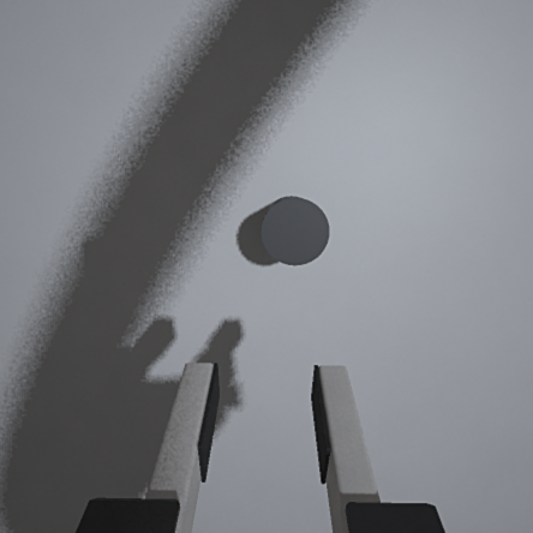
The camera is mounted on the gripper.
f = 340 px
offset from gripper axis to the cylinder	1.4 cm right and 2.2 cm up.
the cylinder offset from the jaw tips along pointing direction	7.9 cm.
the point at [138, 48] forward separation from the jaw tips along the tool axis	15.2 cm.
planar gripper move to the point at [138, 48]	7.9 cm left and 11.0 cm up.
